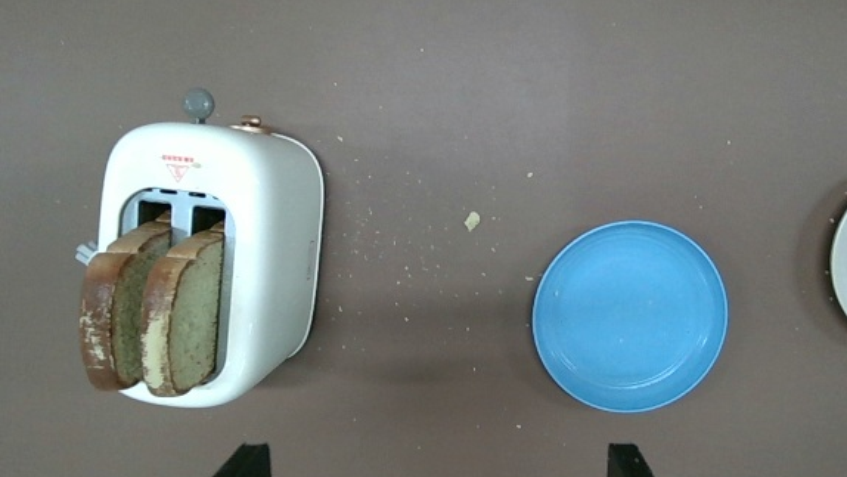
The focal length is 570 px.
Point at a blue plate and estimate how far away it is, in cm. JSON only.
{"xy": [630, 303], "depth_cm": 59.6}
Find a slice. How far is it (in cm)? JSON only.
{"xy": [115, 273], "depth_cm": 36.8}
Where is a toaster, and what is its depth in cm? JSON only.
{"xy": [247, 177], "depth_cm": 42.9}
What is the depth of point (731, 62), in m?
0.57
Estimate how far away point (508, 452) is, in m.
0.62
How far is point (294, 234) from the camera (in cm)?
50.0
